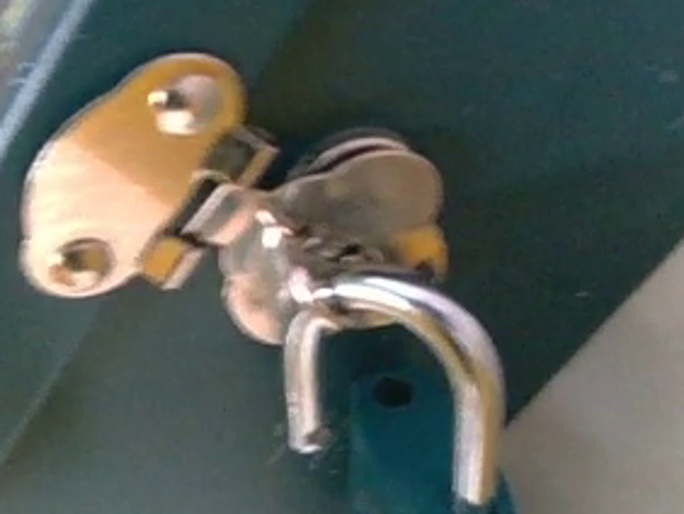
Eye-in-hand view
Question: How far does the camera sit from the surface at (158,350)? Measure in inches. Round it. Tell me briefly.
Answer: Estimated at 4 inches.

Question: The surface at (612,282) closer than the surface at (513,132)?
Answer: Nope

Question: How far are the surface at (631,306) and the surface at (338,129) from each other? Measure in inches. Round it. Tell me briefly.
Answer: Approximately 2 inches.

